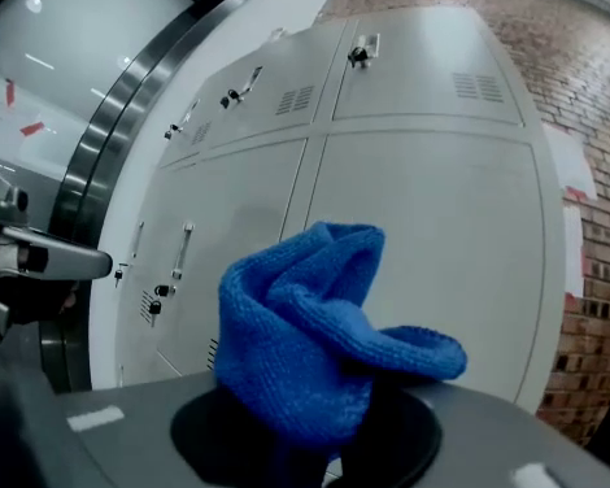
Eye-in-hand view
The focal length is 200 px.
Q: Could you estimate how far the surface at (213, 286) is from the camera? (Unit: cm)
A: I'd estimate 28.3 centimetres.
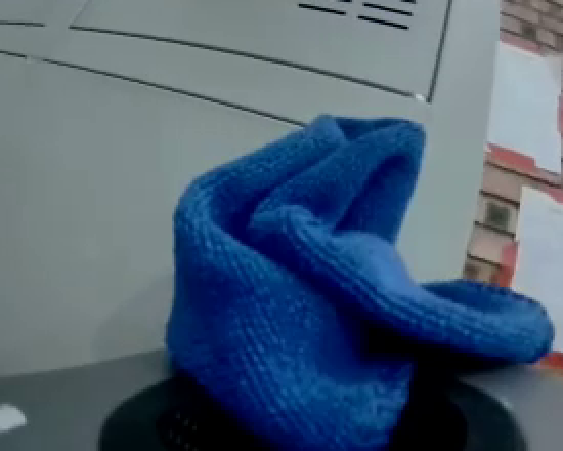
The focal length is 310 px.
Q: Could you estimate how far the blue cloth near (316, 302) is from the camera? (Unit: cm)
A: I'd estimate 6.7 centimetres.
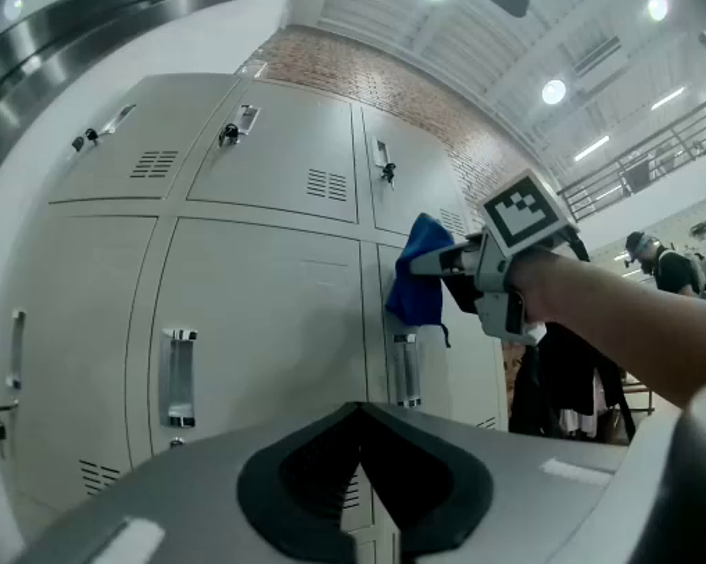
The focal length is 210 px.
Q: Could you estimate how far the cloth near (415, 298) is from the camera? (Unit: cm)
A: I'd estimate 27.0 centimetres.
